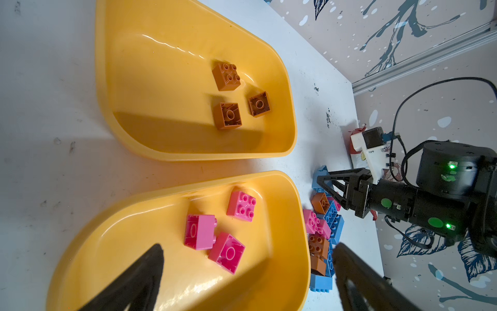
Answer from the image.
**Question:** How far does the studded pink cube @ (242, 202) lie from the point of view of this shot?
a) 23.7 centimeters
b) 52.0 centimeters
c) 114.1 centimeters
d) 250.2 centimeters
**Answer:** a

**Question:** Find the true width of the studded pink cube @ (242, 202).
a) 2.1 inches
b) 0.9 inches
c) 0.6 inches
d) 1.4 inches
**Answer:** d

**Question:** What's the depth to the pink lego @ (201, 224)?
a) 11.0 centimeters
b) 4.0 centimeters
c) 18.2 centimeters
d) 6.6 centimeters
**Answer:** c

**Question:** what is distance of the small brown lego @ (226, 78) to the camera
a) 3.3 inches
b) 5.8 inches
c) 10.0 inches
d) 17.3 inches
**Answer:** c

